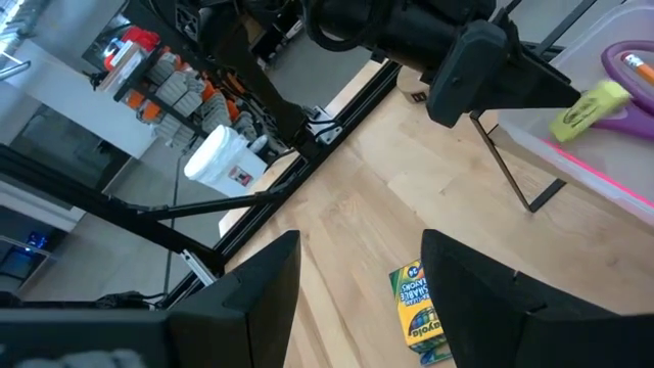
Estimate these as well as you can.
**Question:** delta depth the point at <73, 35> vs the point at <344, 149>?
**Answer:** Around 369.9 cm deeper.

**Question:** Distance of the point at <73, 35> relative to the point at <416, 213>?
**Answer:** Roughly 571.9 cm in a straight line.

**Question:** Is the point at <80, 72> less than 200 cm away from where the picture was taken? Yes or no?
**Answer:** No.

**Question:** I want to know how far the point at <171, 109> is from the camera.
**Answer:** It's about 244.6 cm away.

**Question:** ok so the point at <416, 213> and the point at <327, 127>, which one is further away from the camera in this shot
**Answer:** Probably the point at <327, 127>.

